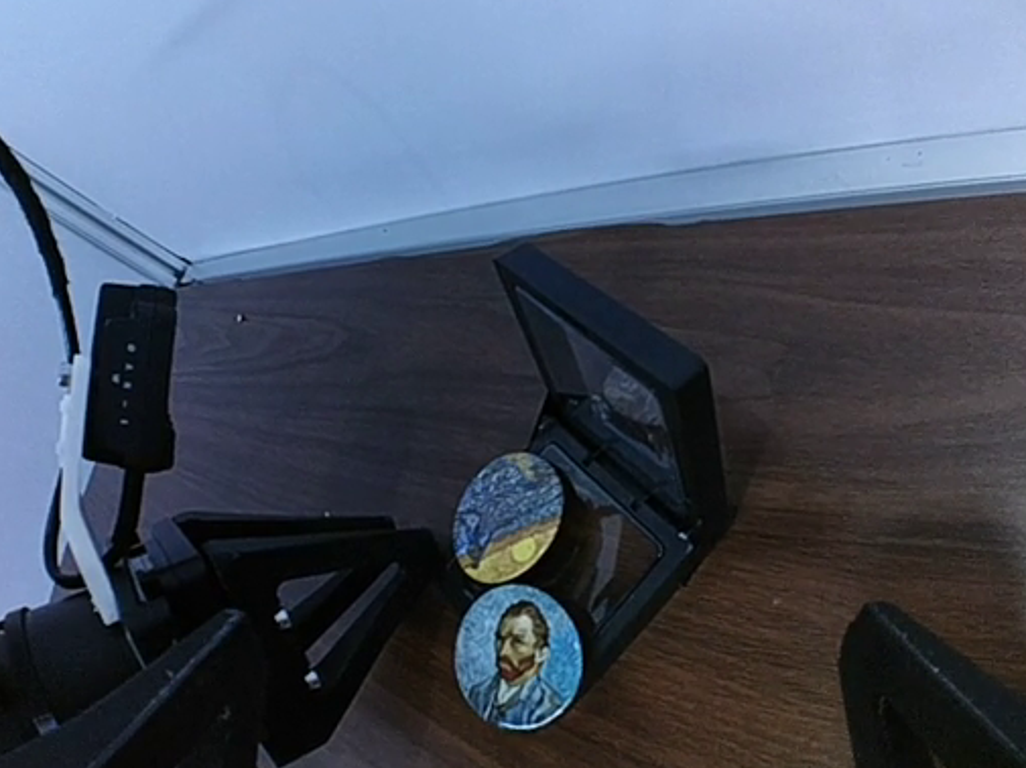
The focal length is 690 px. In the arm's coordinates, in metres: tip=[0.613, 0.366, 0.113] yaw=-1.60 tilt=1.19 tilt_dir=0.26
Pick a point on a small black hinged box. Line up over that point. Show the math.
Small black hinged box: at (640, 539)
Going straight down, the gripper lands at: (763, 686)
Gap right in the picture ≈ -0.028 m
Gap up in the picture ≈ 0.046 m
Picture right, in the arm's axes = (cos(yaw), sin(yaw)) = (cos(-1.60), sin(-1.60)) = (-0.029, -1.000)
Picture up, in the arm's axes = (-sin(yaw), cos(yaw)) = (1.000, -0.029)
Move = gap right × picture right + gap up × picture up = -0.028 × (-0.029, -1.000) + 0.046 × (1.000, -0.029) = (0.047, 0.027) m
Target = tip + move = (0.613, 0.366) + (0.047, 0.027) = (0.660, 0.393) m
Length of the move = √(0.047² + 0.027²) = 0.054 m
Lined up to begin with (within 0.02 m)? 0.054 ≥ 0.02, so no
